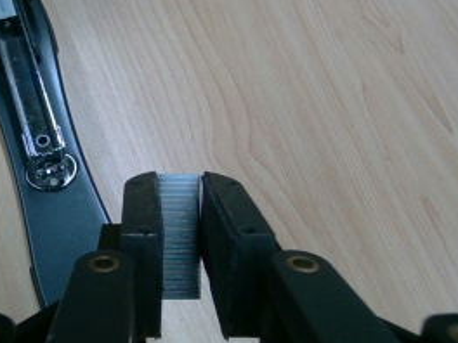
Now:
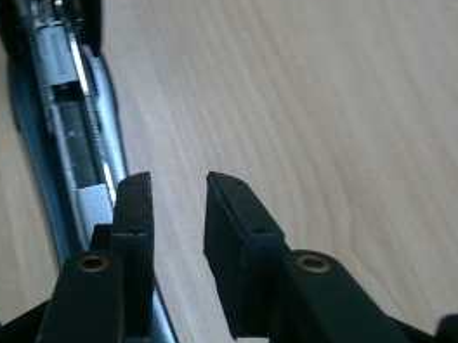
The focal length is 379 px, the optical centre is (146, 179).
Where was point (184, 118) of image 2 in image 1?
[113, 54]
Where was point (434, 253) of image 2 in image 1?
[315, 152]
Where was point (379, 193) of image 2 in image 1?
[272, 108]
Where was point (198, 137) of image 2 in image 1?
[125, 69]
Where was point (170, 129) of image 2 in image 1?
[102, 63]
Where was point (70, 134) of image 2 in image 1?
[14, 60]
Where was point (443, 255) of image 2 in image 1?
[321, 153]
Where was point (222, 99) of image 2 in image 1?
[145, 38]
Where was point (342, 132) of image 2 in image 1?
[244, 62]
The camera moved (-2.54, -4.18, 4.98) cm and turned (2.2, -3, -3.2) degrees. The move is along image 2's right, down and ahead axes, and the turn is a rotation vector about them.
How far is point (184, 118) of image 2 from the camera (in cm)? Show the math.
Same point in image 1: (113, 54)
Lens distortion: small
With the camera's turn undone = (113, 54) rotated by (-2.2, 3, 3.2) degrees = (140, 69)
Parallax in y = 69 - 118 = -49 px
Pixels from centre = 69 - 179 = -110 px
Depth = (focal length × move down - pixels from centre × move ahead) / parallax = (379 × (-4.18) - (-110) × 4.98) / (-49) = (-1584.22 - (-547.8)) / (-49) = -1036.42 / (-49) = 21.2 cm
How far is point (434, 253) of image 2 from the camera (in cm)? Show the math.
Same point in image 1: (315, 152)
Lens distortion: small
With the camera's turn undone = (315, 152) rotated by (-2.2, 3, 3.2) degrees = (340, 176)
Parallax in x = 340 - 434 = -94 px
Pixels from centre = 340 - 146 = 194 px
Depth = (focal length × move right - pixels from centre × move ahead) / parallax = (379 × (-2.54) - 194 × 4.98) / (-94) = (-962.66 - 966.12) / (-94) = -1928.78 / (-94) = 20.5 cm
